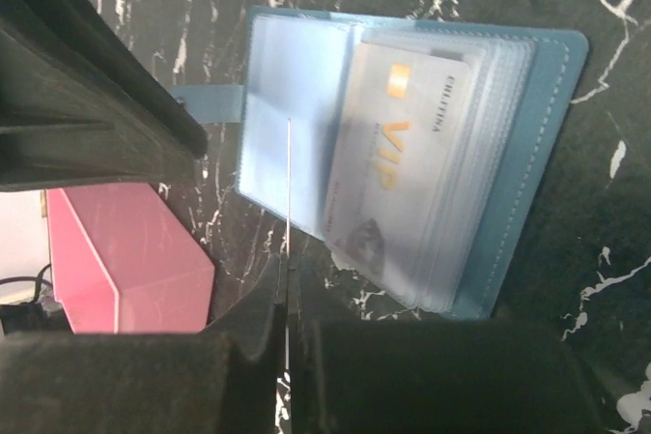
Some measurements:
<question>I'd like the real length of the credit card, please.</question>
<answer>around 3.4 inches</answer>
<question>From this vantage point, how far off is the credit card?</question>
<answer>around 5.7 inches</answer>
